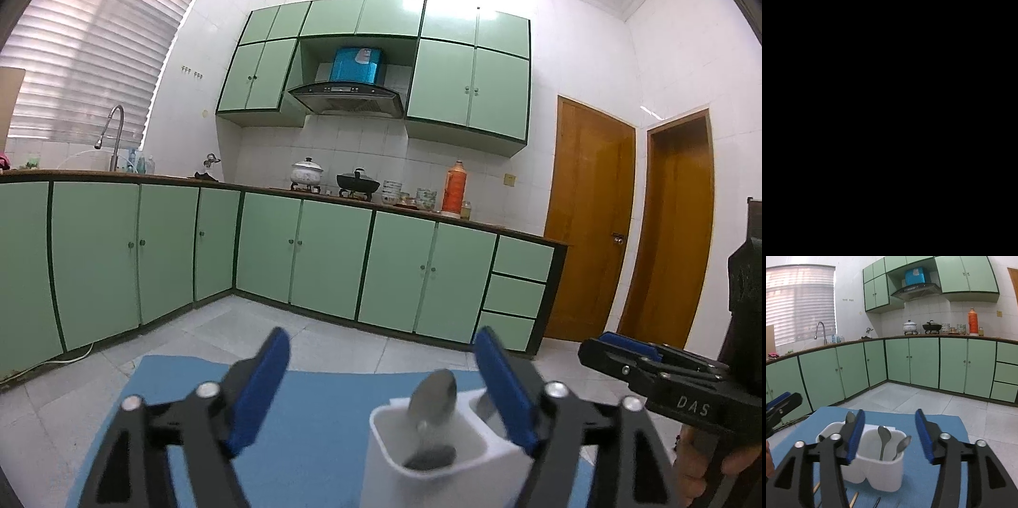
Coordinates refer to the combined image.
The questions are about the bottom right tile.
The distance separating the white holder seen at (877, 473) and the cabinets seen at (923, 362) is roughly 168.6 cm.
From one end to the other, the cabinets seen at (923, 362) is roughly 68.0 cm.
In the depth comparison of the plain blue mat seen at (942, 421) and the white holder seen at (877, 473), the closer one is the white holder.
